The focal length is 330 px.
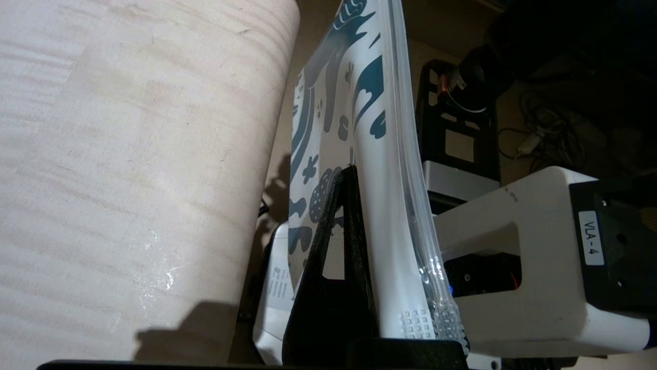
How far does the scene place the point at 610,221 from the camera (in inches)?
9.34

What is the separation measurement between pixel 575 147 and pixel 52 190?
2.015 metres

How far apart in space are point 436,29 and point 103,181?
1.535 meters

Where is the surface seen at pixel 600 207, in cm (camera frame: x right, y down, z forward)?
(20.0, 1.4, 24.2)

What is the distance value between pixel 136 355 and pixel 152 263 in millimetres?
46

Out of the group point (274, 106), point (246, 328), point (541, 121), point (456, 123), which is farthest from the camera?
point (541, 121)

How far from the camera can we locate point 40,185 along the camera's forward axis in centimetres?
17.8

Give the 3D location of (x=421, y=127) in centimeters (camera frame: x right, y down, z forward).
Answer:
(15.1, -10.2, 54.6)

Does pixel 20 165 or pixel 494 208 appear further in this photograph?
pixel 494 208

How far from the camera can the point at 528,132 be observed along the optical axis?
61.85 inches

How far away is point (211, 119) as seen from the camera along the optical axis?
225 millimetres

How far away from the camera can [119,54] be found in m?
0.219

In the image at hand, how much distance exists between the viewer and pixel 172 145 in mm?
210

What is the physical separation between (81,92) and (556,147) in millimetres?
1858

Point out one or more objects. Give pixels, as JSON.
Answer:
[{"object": "bag", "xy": [328, 129]}]

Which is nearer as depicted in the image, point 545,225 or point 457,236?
point 545,225

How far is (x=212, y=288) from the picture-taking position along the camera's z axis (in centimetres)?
19.4

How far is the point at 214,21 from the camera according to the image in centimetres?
25.4
